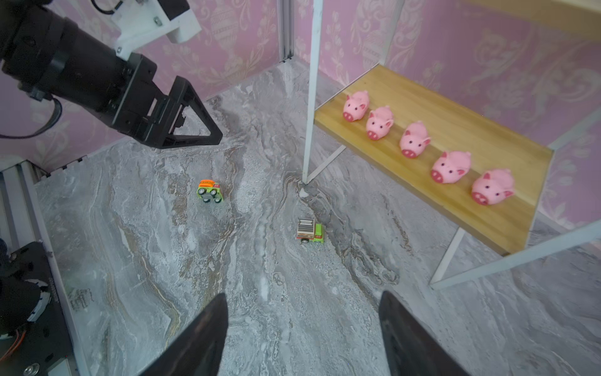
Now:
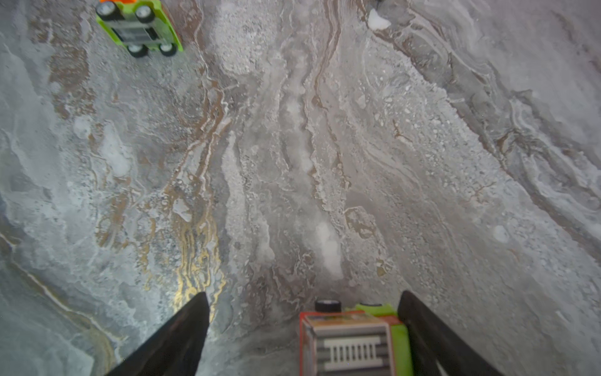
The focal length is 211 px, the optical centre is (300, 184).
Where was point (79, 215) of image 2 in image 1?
[174, 264]
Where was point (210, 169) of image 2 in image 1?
[225, 251]
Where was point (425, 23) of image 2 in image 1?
[323, 196]
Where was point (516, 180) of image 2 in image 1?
[347, 268]
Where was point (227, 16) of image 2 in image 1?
[243, 187]
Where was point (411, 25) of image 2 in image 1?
[317, 196]
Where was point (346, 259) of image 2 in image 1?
[270, 293]
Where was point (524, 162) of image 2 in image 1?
[352, 261]
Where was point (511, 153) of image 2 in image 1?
[347, 256]
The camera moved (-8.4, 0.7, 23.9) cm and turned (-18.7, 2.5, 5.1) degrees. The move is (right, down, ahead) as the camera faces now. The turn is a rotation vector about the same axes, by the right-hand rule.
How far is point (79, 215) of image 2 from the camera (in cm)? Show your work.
Same point in image 1: (174, 264)
Lens distortion: small
Without the rotation = (174, 264) rotated by (18.7, -2.5, -5.1) degrees = (175, 203)
Disparity in x = 175 - 79 = 96 px
Pixels from centre = 175 - 300 = -125 px
Depth = (focal length * move right - pixels from centre * move ahead) / disparity = (211 * (-8.4) - (-125) * 23.9) / 96 = (-1772.4 - (-2987.5)) / 96 = 1215.1 / 96 = 12.7 cm
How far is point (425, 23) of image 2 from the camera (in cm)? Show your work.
Same point in image 1: (323, 196)
Lens distortion: small, but non-square pixels can throw off triangulation
Depth by eye: about 18.1 cm
